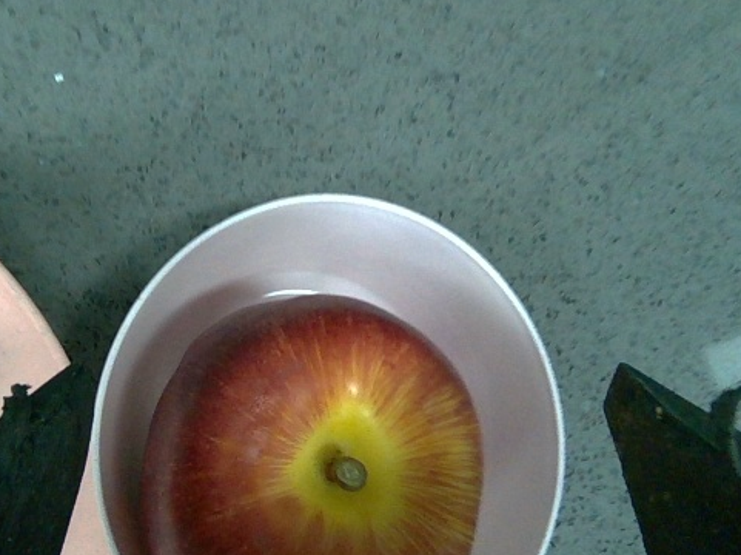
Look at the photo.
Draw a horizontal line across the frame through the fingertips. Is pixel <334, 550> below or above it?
below
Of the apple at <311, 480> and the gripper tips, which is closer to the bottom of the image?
the apple at <311, 480>
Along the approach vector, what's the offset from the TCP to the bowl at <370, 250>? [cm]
7.3 centimetres
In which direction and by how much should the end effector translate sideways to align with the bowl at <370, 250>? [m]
0.013 metres to the right
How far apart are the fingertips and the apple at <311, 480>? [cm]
2.5 centimetres
